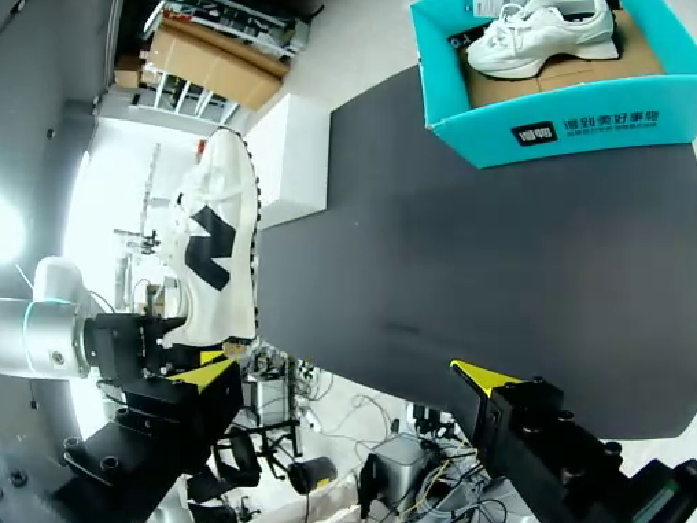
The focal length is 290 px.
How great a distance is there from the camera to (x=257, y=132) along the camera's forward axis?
31.64 inches

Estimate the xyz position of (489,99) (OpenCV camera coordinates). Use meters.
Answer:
(0.243, -0.281, 0.403)

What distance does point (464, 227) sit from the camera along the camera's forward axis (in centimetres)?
44.7

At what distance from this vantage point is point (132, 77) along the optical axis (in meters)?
2.903

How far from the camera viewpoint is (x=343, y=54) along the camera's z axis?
210.2cm

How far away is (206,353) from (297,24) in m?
3.784

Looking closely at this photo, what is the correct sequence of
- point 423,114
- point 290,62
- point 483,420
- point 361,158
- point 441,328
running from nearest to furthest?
1. point 483,420
2. point 441,328
3. point 423,114
4. point 361,158
5. point 290,62

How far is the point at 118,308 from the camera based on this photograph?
49.19 inches

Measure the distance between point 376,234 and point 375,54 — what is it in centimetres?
193.6

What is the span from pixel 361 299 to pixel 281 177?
33.1 cm

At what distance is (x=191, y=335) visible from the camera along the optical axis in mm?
317

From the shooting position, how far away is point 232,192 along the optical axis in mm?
314

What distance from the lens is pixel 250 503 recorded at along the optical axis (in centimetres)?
279.1

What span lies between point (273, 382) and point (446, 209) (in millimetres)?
1944

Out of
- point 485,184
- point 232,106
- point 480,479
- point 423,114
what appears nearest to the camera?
point 485,184

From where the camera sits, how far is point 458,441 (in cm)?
99.1

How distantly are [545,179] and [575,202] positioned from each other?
0.059m

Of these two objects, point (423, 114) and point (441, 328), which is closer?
point (441, 328)

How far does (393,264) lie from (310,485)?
1795mm

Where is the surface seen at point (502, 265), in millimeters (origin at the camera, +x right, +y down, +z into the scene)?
(231, 6, 392)

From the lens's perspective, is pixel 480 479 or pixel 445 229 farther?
pixel 480 479

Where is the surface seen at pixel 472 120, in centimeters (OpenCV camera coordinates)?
(14.7, -16.7, 29.2)

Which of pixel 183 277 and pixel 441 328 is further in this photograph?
pixel 441 328
